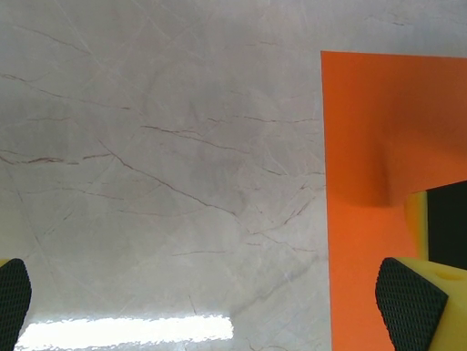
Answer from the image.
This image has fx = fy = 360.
lateral offset of the orange sheet @ column 411, row 119 from the gripper fingers?

Right 4.8 inches.

Along the approach direction, how far is the orange sheet @ column 411, row 119 past the fingertips?

4.7 inches.

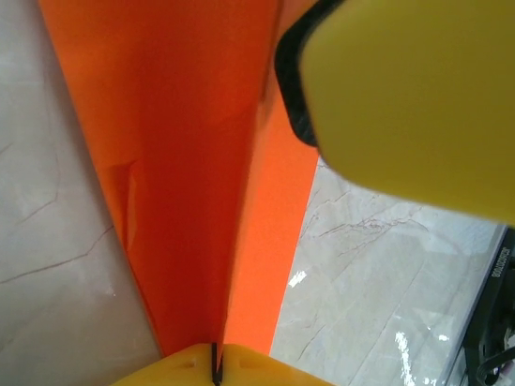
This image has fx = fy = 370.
Along the approach direction, how far is the orange sheet @ column 204, row 170 past the fingertips?

0.4 inches.

